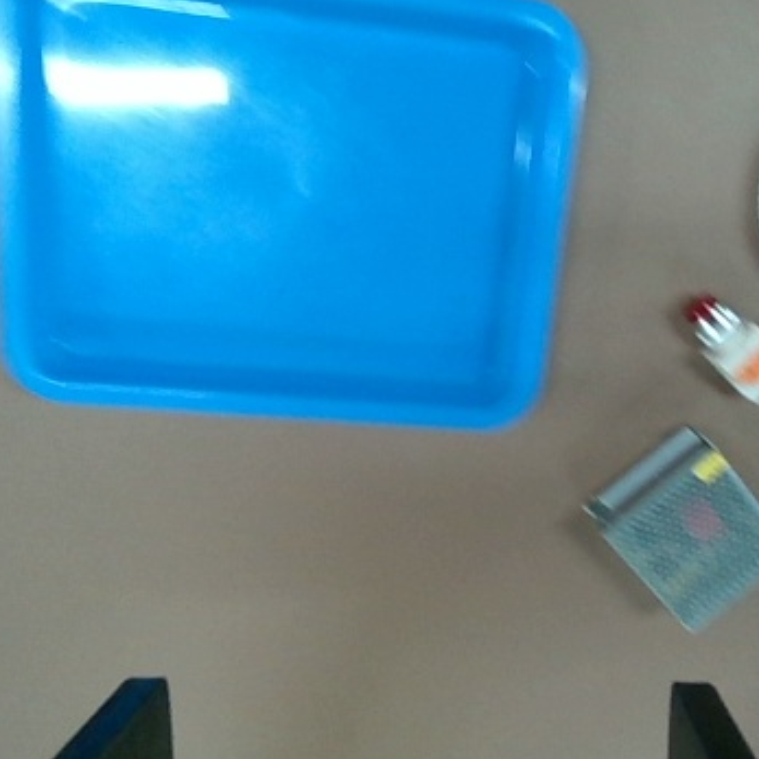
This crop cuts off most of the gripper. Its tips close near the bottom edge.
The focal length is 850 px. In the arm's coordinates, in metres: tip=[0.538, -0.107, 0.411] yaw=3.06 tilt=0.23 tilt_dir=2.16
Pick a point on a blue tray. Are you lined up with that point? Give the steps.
Blue tray: at (278, 180)
Spot straight below the gripper: (366, 340)
Error right in the image ≈ -0.049 m
Error up in the image ≈ 0.104 m
Image right, in the arm's axes = (cos(yaw), sin(yaw)) = (cos(3.06), sin(3.06)) = (-0.997, 0.082)
Image up, in the arm's axes = (-sin(yaw), cos(yaw)) = (-0.082, -0.997)
Move = error right * image right + error up * image up = -0.049 * (-0.997, 0.082) + 0.104 * (-0.082, -0.997) = (0.040, -0.108) m
New position = tip + move = (0.538, -0.107) + (0.040, -0.108) = (0.578, -0.215) m
Length of the move = sqrt(0.040^2 + (-0.108)^2) = 0.115 m
Lined up (within 0.02 m)? 0.115 >= 0.02, so no
